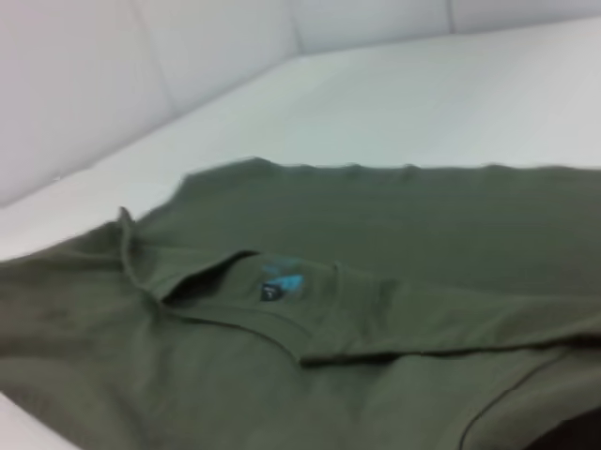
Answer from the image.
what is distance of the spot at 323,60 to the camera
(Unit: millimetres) 1216 mm.
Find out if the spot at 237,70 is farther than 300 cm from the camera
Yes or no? No.
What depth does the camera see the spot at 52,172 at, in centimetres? 91.3 cm.
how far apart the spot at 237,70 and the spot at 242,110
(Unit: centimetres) 21.0 cm.
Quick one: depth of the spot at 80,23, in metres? 0.914 m.
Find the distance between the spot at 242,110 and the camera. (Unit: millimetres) 1017 mm.
